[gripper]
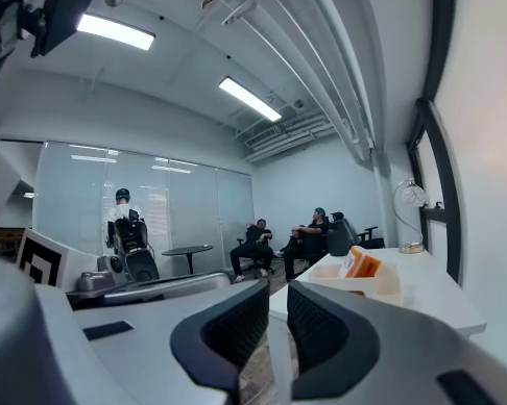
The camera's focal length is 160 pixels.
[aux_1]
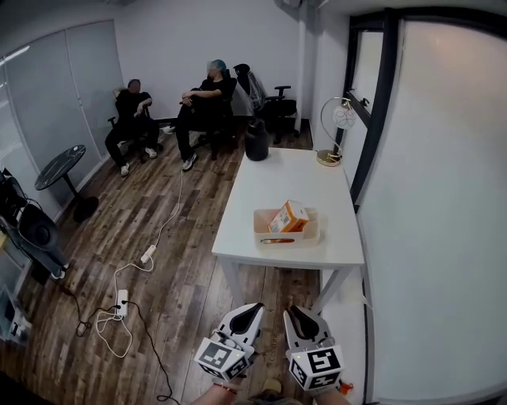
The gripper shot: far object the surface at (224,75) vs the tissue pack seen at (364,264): the surface at (224,75)
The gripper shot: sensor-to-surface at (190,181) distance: 3.16 m
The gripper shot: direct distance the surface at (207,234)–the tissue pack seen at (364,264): 3.22 m
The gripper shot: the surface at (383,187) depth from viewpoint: 2.05 m
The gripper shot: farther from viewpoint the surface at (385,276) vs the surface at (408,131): the surface at (408,131)
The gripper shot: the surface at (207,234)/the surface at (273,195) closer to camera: the surface at (207,234)
